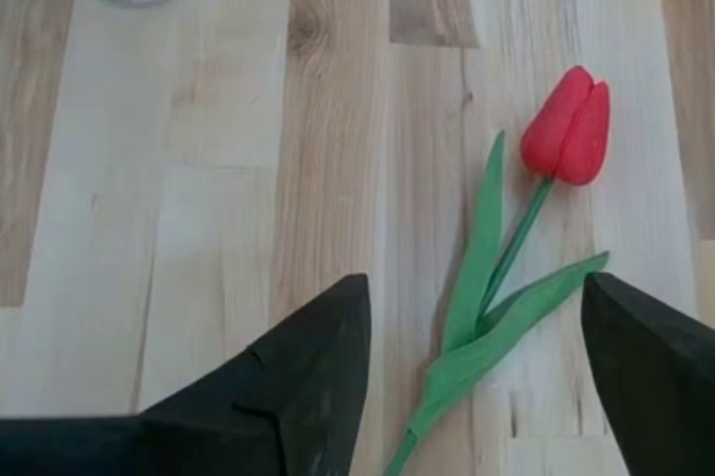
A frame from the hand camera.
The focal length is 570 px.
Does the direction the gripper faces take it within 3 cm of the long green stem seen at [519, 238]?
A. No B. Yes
A
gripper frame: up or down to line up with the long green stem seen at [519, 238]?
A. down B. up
A
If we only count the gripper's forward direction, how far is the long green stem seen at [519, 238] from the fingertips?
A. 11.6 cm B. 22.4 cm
A
